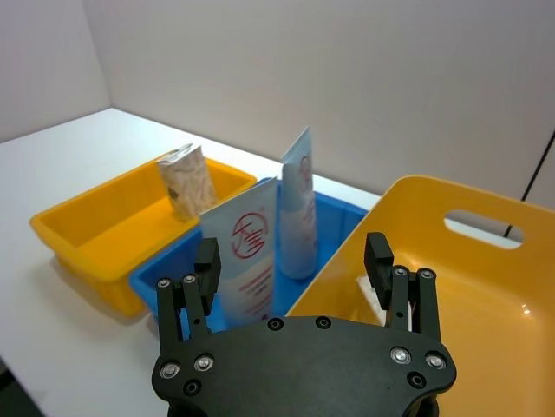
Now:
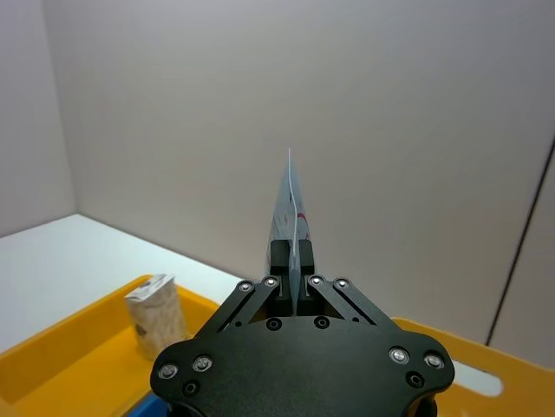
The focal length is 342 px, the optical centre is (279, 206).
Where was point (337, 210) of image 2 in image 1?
[367, 74]
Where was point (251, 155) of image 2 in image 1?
[276, 20]
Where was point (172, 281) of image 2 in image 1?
[199, 149]
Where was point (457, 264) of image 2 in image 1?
[494, 123]
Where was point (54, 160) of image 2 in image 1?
[83, 51]
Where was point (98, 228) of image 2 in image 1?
[133, 120]
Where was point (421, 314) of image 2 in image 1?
[449, 183]
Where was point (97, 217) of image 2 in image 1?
[131, 110]
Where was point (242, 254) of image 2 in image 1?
[270, 133]
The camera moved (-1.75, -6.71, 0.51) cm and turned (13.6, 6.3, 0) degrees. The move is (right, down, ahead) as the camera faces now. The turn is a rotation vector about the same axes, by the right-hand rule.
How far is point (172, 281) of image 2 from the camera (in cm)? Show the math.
In image 1: (199, 149)
Lens distortion: small
Without the rotation = (199, 149) rotated by (-13.6, -6.3, 0) degrees = (159, 230)
Shift in y = 230 - 281 = -51 px
Pixels from centre = 230 - 206 = 24 px
Depth = (focal length * move down - pixels from centre * move ahead) / shift = (342 * (-6.71) - 24 * 0.51) / (-51) = (-2294.82 - 12.24) / (-51) = -2307.06 / (-51) = 45.2 cm
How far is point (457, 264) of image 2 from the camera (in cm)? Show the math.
In image 1: (494, 123)
Lens distortion: small
Without the rotation = (494, 123) rotated by (-13.6, -6.3, 0) degrees = (440, 208)
Shift in y = 208 - 264 = -56 px
Pixels from centre = 208 - 206 = 2 px
Depth = (focal length * move down - pixels from centre * move ahead) / shift = (342 * (-6.71) - 2 * 0.51) / (-56) = (-2294.82 - 1.02) / (-56) = -2295.84 / (-56) = 41.0 cm
